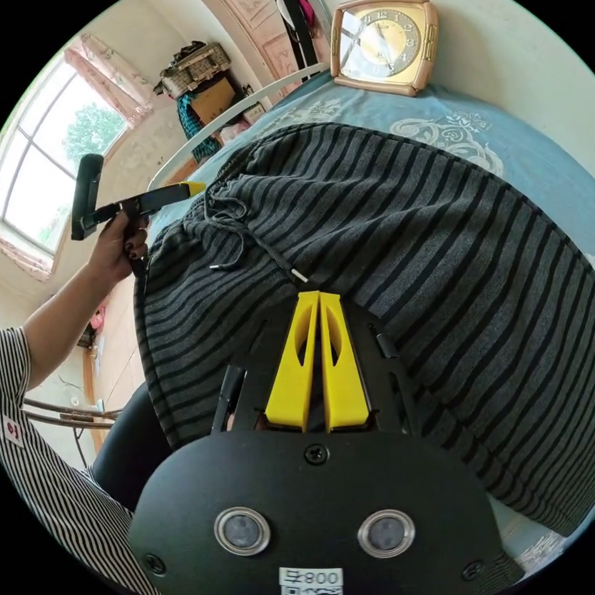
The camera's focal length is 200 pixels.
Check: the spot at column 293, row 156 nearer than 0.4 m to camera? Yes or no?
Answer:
Yes.
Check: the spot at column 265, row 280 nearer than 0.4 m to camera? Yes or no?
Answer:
Yes.
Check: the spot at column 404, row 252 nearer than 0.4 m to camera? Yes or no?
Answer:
Yes.
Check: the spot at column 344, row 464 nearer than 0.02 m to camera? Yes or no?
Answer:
No.
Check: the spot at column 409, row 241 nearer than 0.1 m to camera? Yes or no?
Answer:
No.
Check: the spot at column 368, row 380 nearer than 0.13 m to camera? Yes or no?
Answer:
Yes.
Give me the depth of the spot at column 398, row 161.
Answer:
0.221 m.
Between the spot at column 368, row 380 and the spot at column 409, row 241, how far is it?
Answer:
0.168 m.
